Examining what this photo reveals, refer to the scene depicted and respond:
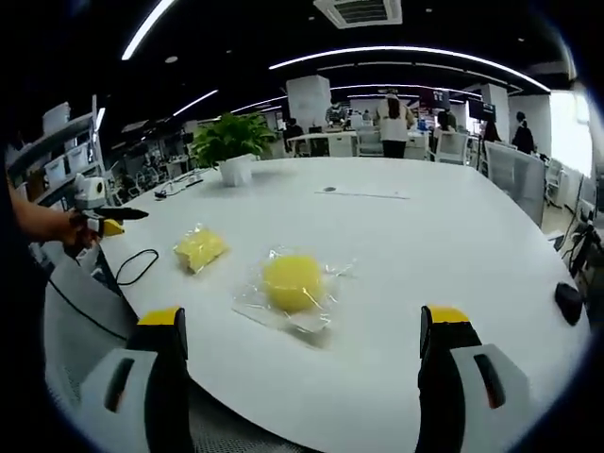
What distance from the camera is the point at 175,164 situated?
4714 millimetres

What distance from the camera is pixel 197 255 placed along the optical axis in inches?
13.16

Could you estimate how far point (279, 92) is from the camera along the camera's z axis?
5.055 metres

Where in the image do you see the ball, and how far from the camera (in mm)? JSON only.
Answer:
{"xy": [293, 282], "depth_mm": 244}

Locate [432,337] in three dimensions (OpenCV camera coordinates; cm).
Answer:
(5.9, 5.2, 6.5)

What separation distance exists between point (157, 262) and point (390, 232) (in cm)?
53.3

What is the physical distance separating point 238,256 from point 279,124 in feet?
18.999

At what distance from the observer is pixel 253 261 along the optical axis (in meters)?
0.352

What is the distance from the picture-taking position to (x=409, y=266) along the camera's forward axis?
283 mm

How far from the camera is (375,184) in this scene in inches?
24.80

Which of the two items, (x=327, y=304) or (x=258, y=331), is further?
(x=327, y=304)

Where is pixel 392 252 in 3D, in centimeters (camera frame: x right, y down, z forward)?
(15.5, 5.1, 32.1)

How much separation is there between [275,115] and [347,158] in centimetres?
532.7

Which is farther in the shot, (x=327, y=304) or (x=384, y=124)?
(x=384, y=124)

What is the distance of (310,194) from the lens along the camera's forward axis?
612mm

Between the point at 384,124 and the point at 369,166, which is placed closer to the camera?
the point at 369,166

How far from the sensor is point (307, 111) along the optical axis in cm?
504.9

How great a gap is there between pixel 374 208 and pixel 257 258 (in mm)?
307
